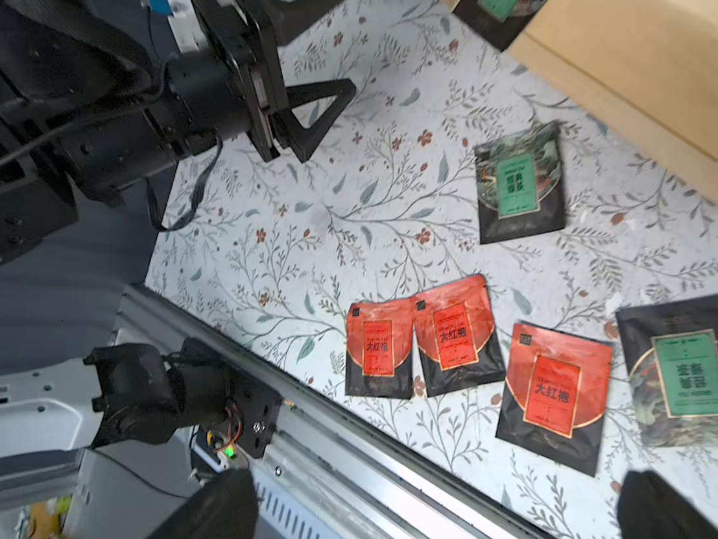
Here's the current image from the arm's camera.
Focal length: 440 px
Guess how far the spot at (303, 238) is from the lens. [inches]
roughly 21.2 inches
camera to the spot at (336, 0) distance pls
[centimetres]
roughly 30.1 centimetres
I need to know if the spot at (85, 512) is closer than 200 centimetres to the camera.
yep
